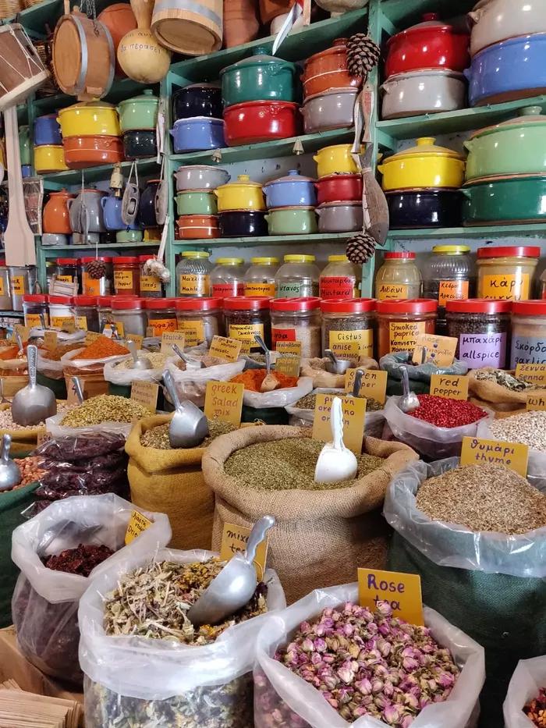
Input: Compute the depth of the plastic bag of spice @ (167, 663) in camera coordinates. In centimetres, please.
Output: 111.2
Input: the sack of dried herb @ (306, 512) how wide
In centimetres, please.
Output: 36.3
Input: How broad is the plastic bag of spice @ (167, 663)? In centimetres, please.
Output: 26.4
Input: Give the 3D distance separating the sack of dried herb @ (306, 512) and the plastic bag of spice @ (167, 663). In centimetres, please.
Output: 36.3
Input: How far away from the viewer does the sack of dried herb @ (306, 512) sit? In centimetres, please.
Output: 134.6
